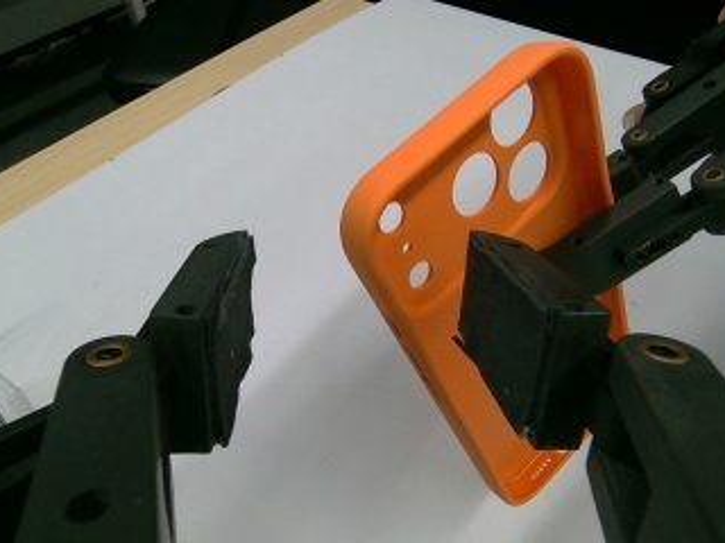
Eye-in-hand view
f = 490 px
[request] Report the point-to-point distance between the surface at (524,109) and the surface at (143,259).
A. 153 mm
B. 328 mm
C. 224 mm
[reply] B. 328 mm
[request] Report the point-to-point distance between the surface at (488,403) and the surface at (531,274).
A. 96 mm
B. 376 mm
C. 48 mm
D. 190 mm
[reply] A. 96 mm
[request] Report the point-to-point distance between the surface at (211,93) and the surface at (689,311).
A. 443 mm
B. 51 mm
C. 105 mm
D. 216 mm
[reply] A. 443 mm
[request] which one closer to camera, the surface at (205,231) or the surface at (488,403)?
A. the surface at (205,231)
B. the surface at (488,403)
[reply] B. the surface at (488,403)
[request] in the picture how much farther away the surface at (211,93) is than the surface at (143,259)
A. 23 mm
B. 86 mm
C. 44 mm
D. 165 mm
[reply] D. 165 mm
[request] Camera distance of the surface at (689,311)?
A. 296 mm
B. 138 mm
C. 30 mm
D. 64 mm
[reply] A. 296 mm
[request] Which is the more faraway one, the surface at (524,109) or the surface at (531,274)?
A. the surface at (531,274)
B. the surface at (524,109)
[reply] B. the surface at (524,109)
